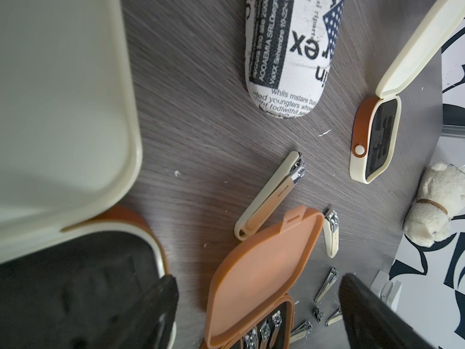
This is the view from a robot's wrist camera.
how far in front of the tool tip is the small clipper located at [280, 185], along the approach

About 8.5 cm

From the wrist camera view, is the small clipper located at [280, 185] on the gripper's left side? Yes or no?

No

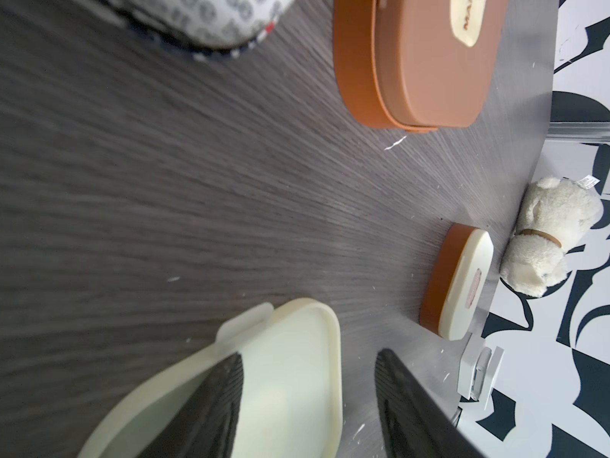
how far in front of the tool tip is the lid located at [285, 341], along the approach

About 1.6 cm

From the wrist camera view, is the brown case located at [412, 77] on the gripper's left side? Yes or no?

No

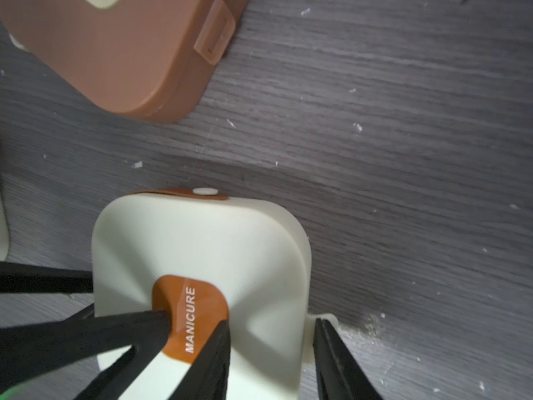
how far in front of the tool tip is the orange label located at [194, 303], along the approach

About 0.6 cm

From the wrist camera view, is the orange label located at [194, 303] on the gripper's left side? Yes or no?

Yes

